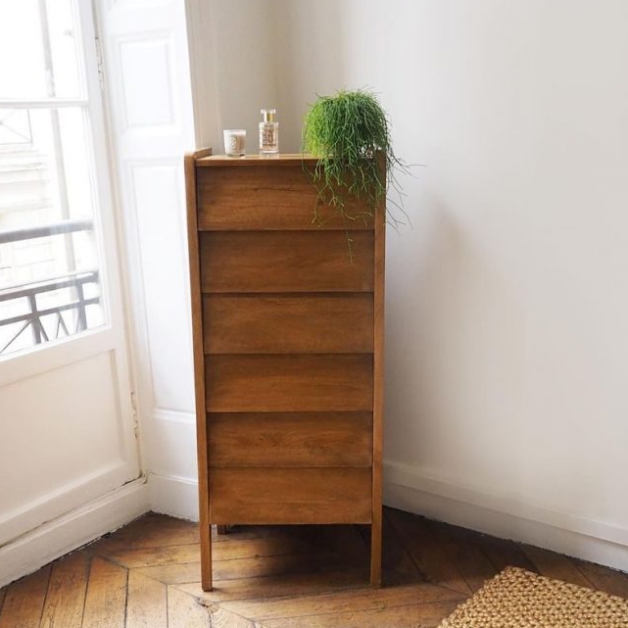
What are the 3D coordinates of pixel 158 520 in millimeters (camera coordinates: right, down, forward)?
(-529, 701, 2557)

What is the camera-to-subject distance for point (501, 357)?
226 centimetres

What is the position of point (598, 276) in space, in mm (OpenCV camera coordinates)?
(767, -100, 2038)

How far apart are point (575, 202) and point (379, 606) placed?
1.22 meters

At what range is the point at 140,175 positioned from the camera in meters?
2.37

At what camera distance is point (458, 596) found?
209 centimetres

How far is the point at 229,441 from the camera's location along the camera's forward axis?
2076 mm

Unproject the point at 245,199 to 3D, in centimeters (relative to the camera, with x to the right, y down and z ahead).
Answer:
(-18, -29, 193)

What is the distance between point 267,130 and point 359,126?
30 cm

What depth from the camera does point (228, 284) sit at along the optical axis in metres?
1.98

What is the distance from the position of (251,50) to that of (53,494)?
1.52m

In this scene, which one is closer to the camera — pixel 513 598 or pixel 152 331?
pixel 513 598

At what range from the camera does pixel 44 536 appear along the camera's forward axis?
2281 mm

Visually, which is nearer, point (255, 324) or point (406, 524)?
point (255, 324)

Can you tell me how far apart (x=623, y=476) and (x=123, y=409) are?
1.57m

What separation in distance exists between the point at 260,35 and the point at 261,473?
4.51 ft

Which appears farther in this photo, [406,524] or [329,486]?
[406,524]

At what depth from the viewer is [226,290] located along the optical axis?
1979mm

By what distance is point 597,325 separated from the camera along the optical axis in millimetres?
2069

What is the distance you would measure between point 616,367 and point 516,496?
525 millimetres

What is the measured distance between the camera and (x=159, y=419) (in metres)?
2.54
